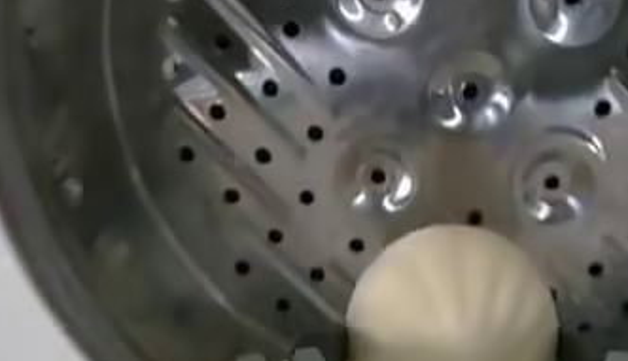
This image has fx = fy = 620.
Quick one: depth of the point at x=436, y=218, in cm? Approximately 25.2 cm
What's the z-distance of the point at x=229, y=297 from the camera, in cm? Approximately 26.2 cm
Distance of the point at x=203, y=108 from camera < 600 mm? Yes
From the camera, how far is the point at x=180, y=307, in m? Approximately 0.248 m
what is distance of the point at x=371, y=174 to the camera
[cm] Approximately 25.5 cm
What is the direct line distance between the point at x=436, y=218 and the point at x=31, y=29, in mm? Approximately 156 mm
